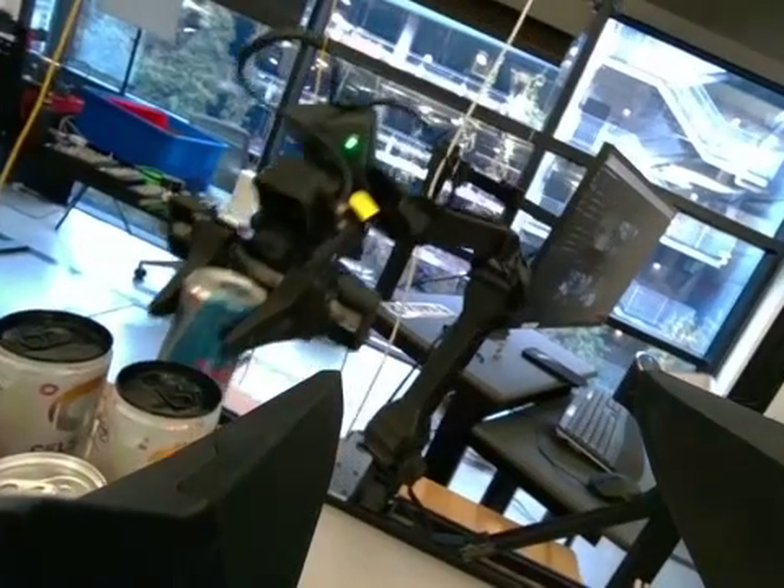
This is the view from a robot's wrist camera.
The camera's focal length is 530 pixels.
To be in line with the silver can located at <44, 474>, the fingertips should slide 19 cm to the left.
The gripper, to aim squarely at the silver can located at <44, 474>, must move in the image down.
The remaining forward travel before the fingers are even with the silver can located at <44, 474> is 10 cm.
